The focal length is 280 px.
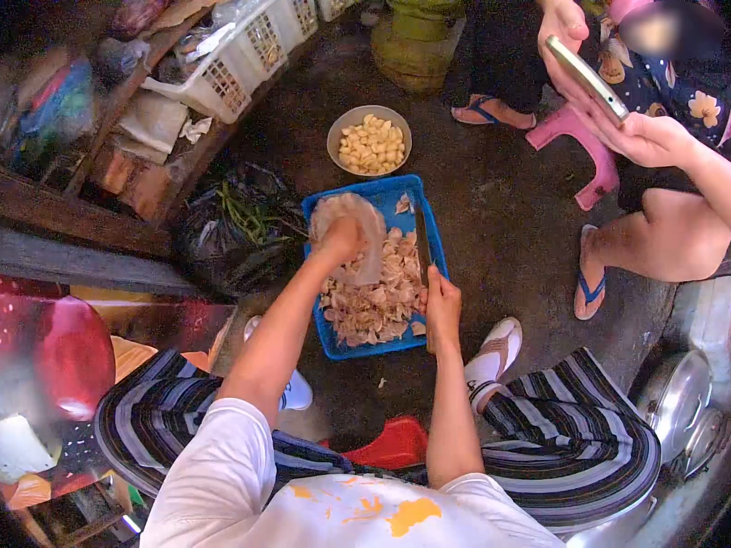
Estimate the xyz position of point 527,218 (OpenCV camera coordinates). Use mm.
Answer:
(416, -140, 630)

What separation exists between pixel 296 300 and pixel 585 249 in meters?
0.707

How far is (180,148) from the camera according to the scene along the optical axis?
441 mm

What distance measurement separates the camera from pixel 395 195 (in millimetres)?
620

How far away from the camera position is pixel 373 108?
1.961 feet

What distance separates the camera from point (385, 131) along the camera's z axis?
599 millimetres

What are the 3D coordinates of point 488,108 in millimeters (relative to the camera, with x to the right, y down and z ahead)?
(331, -444, 606)

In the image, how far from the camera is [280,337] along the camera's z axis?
0.325 meters

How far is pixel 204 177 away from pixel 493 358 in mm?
702

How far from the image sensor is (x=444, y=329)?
1.338 feet

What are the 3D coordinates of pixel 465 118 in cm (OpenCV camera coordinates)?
(26.1, -40.7, 62.2)

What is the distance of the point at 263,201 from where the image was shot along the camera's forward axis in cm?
53.3

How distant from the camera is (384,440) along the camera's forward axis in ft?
1.714

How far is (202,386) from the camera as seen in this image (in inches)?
11.44

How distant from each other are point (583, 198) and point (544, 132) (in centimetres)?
21.7

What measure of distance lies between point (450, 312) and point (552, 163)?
57.6 cm
